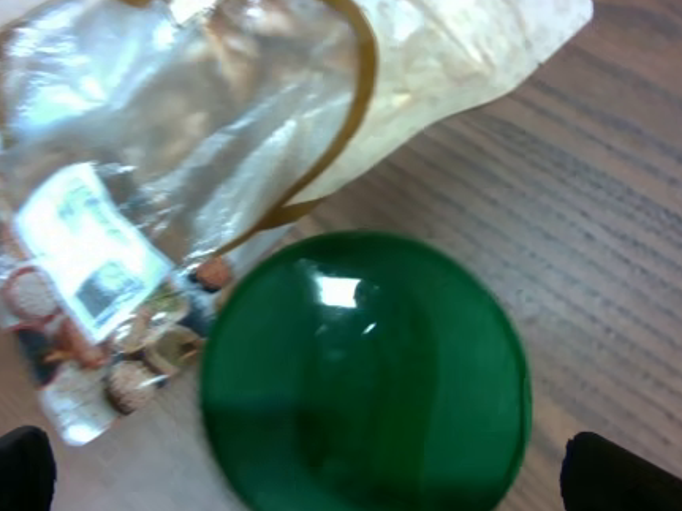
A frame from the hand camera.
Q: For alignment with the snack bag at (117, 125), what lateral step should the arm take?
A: Close to 6.9 cm left.
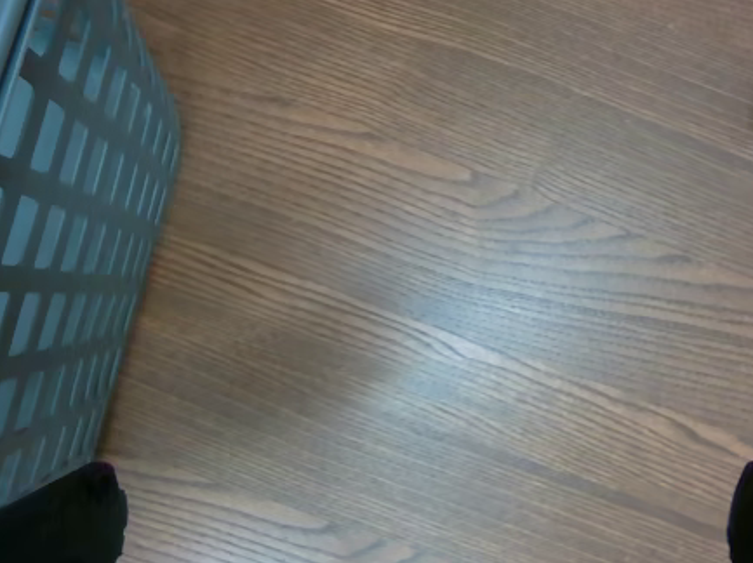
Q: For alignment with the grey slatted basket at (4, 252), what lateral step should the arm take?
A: Close to 13.9 cm left.
